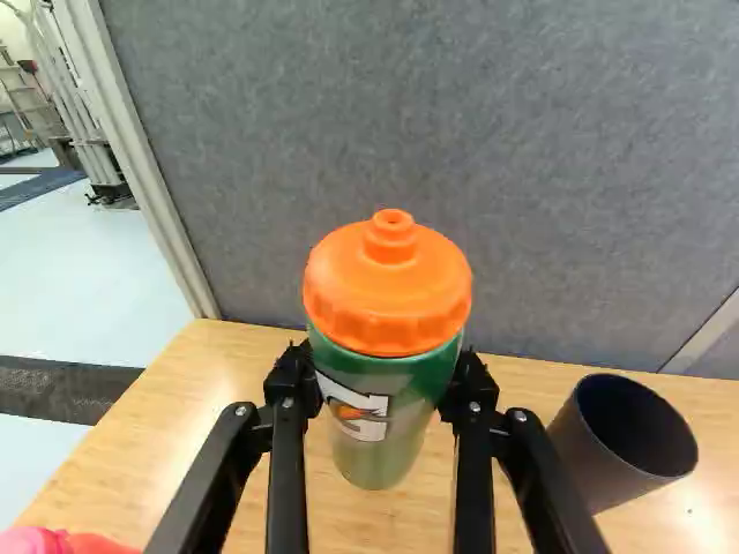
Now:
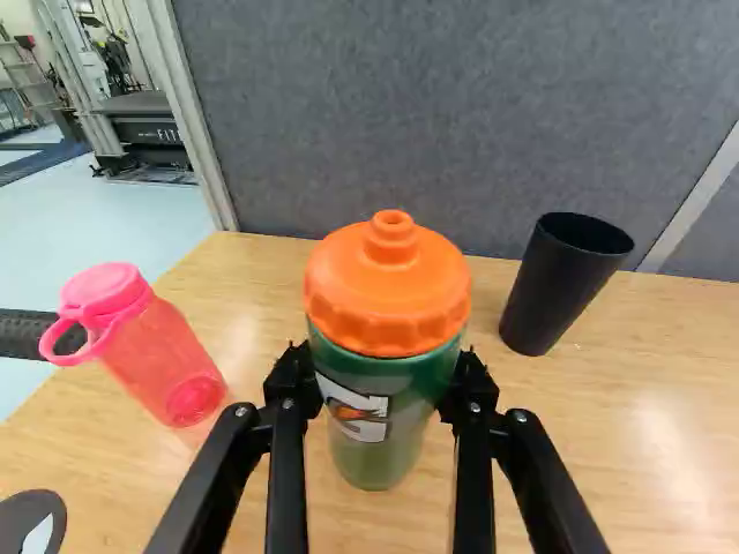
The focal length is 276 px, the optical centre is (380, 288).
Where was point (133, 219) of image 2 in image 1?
[126, 252]
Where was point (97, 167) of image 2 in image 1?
[93, 196]
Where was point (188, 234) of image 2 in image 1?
hidden
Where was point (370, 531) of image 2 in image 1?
out of view
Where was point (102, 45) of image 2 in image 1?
hidden
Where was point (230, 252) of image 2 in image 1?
[206, 353]
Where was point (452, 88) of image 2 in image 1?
[459, 191]
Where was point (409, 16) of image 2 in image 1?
[409, 118]
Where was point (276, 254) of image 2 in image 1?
[259, 356]
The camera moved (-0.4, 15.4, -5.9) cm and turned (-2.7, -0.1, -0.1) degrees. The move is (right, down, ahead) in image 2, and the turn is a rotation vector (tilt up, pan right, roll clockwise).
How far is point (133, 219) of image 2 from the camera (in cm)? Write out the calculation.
Match in image 1: (126, 252)
Lens distortion: small
With the camera's turn undone = (126, 252) rotated by (2.7, 0.1, 0.1) degrees = (125, 238)
Disparity in y = 238 - 219 = 19 px
Pixels from centre = 238 - 288 = -50 px
Depth = (focal length × move down - pixels from centre × move ahead) / disparity = (276 × 15.4 - (-50) × (-5.9)) / 19 = (4250.4 - 295) / 19 = 3955.4 / 19 = 208.2 cm
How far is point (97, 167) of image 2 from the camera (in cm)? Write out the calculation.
Match in image 1: (93, 196)
Lens distortion: too large to triangulate
Depth by eye ≈ 278.7 cm
